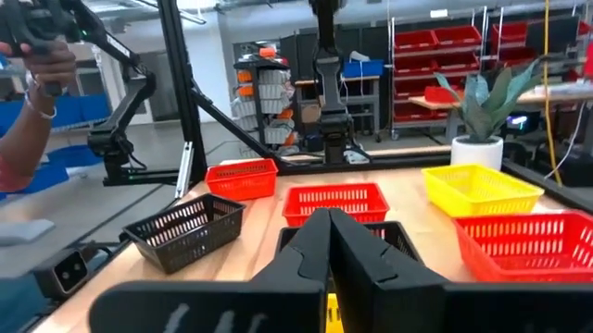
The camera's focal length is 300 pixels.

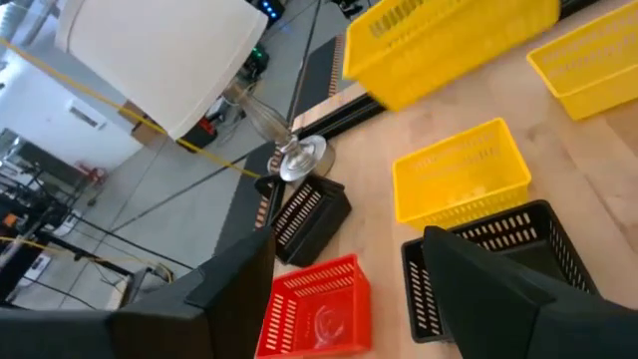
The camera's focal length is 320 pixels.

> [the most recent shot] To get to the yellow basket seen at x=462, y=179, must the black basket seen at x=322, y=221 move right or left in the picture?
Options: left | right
right
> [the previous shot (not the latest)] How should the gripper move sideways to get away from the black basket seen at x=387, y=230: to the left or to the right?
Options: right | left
left
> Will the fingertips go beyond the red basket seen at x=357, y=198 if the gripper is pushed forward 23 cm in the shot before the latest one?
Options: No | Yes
No
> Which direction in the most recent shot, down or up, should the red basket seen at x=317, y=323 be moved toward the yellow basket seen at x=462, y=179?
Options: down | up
up
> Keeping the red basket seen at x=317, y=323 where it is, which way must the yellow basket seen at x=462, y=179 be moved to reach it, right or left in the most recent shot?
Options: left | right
left
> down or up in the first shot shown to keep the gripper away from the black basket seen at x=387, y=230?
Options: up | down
up
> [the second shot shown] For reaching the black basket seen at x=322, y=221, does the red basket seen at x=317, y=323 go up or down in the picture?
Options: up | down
up
